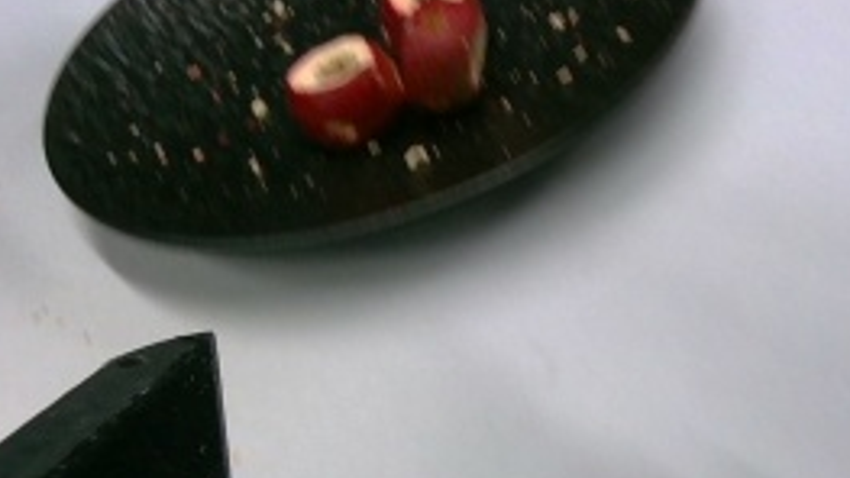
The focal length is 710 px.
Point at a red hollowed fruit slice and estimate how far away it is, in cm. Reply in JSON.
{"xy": [347, 92], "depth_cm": 18.1}
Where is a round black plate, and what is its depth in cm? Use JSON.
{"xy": [185, 163], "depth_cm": 19.8}
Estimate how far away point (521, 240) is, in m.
0.17
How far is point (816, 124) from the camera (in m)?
0.18
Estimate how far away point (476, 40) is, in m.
0.18
